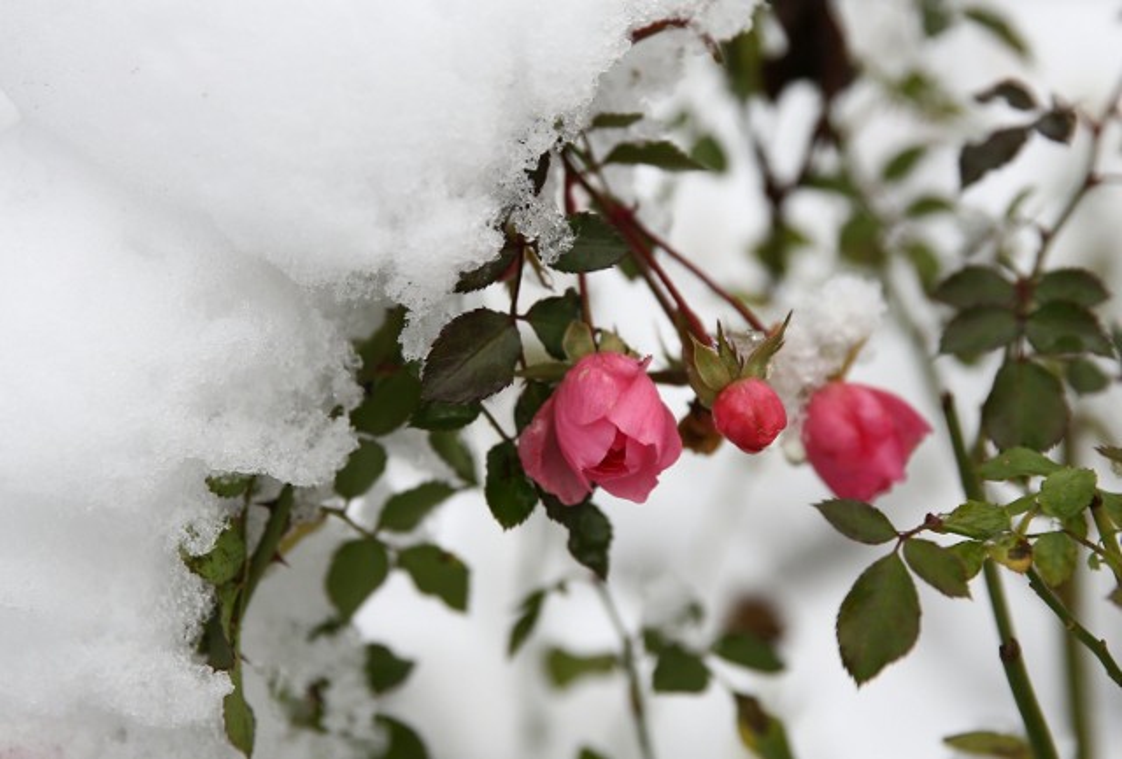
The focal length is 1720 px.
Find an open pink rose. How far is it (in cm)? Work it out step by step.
Position in the image: (602, 432)
Endpoints: (532, 477), (658, 395)
Size in pixels = √((658 − 532)² + (477 − 395)²) = 150 px
Real size ≈ 3.2 cm
Depth = focal length × real size / size in pixels = 1720 × 3.2 / 150 = 36.7 cm
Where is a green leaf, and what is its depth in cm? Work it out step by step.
Position in the image: (879, 619)
Endpoints: (858, 684), (898, 556)
Size in pixels = √((898 − 858)² + (684 − 556)²) = 134 px
Real size ≈ 3.0 cm
Depth = focal length × real size / size in pixels = 1720 × 3.0 / 134 = 38.5 cm
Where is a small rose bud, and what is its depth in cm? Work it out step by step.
Position in the image: (859, 439)
Endpoints: (807, 411), (907, 463)
Size in pixels = √((907 − 807)² + (463 − 411)²) = 113 px
Real size ≈ 2.7 cm
Depth = focal length × real size / size in pixels = 1720 × 2.7 / 113 = 41.1 cm
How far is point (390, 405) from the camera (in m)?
0.405
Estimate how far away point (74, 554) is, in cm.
37.3
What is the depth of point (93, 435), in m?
0.356
